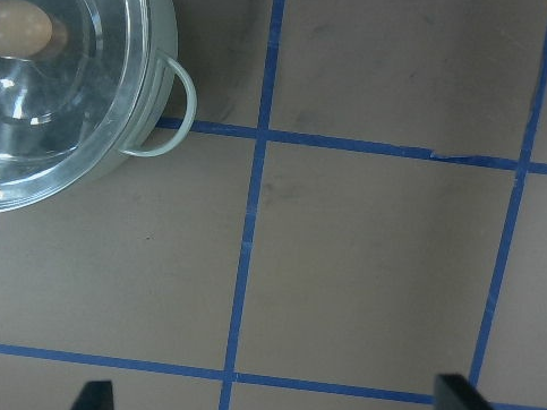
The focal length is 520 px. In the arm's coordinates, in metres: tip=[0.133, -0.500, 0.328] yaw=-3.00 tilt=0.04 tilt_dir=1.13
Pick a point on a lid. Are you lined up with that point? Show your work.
Lid: at (7, 44)
Spot straight below the gripper: (251, 213)
Error right in the picture ≈ -0.172 m
Error up in the picture ≈ 0.139 m
Picture right, in the arm's axes = (cos(yaw), sin(yaw)) = (cos(-3.00), sin(-3.00)) = (-0.990, -0.141)
Picture up, in the arm's axes = (-sin(yaw), cos(yaw)) = (0.141, -0.990)
Move = error right × picture right + error up × picture up = -0.172 × (-0.990, -0.141) + 0.139 × (0.141, -0.990) = (0.190, -0.113) m
New position = tip + move = (0.133, -0.500) + (0.190, -0.113) = (0.323, -0.613) m
Length of the move = √(0.190² + (-0.113)²) = 0.221 m
Lined up (within 0.02 m)? 0.221 ≥ 0.02, so no
